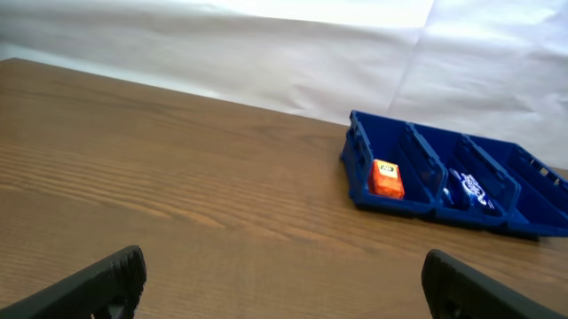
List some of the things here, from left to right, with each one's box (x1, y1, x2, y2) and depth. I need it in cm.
- blue plastic bin: [341, 111, 446, 215], 49.1 cm
- orange box: [368, 160, 405, 198], 38.1 cm
- blue plastic bin: [415, 124, 520, 227], 47.7 cm
- blue snack package: [443, 168, 497, 215], 38.4 cm
- blue plastic bin: [471, 136, 568, 237], 41.3 cm

